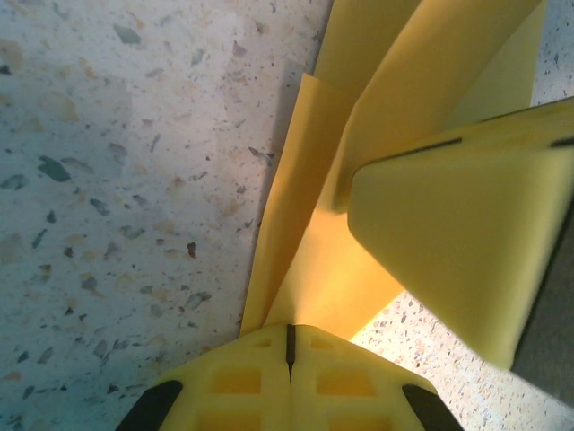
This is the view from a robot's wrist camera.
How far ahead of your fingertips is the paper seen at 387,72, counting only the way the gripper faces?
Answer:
Close to 2.8 cm.
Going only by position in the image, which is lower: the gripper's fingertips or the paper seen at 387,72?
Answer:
The gripper's fingertips are lower in the image.
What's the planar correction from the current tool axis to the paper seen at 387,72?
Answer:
Go 2.4 cm right and 6.5 cm up.
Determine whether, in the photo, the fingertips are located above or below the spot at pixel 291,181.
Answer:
The fingertips appear below the spot at pixel 291,181 in the photo.
